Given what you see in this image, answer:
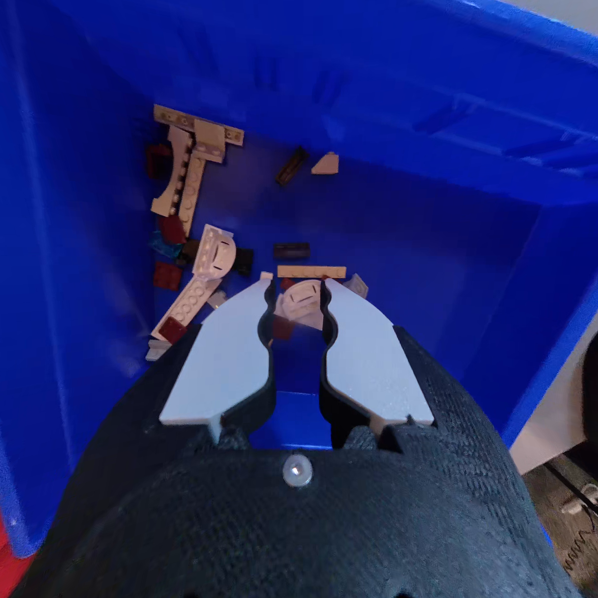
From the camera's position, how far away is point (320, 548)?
41 mm

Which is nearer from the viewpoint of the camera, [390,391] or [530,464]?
[390,391]

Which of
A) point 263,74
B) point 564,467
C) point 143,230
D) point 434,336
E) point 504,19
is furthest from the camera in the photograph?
point 564,467

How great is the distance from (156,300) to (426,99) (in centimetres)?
18.4

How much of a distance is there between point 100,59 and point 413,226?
18.1 centimetres

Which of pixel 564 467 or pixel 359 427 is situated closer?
pixel 359 427

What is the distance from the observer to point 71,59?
0.285ft

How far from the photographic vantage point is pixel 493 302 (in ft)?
0.667

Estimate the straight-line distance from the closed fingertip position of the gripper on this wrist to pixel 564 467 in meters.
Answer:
2.399

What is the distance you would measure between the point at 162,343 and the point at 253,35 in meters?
0.173

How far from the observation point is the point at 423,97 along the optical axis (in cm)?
9.0

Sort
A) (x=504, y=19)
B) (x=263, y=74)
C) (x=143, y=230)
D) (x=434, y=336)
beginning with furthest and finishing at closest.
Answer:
(x=434, y=336) > (x=143, y=230) > (x=263, y=74) > (x=504, y=19)

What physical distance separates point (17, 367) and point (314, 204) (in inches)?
6.28

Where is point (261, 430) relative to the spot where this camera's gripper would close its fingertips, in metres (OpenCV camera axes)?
(-0.026, 0.102, 0.033)

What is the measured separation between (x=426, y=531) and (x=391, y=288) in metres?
0.163

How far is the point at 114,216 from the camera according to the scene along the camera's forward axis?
0.400ft

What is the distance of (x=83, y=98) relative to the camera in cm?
9.5

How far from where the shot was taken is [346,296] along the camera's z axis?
0.110 m

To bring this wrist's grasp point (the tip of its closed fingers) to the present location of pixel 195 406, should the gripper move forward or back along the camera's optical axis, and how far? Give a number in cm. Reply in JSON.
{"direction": "back", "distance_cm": 7.9}

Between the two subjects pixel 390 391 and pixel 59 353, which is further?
pixel 59 353

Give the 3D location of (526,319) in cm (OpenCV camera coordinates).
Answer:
(16.6, 1.5, 18.4)

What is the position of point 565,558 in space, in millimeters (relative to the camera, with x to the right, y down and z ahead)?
(1768, 1720, 1665)

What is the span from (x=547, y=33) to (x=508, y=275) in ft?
0.577

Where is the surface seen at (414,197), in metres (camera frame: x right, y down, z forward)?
(0.078, -0.068, 0.169)

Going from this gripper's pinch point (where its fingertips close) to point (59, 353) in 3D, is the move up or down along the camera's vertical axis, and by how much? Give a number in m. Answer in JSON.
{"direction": "down", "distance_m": 0.032}

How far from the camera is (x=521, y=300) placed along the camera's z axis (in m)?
0.188

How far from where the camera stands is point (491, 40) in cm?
6.5
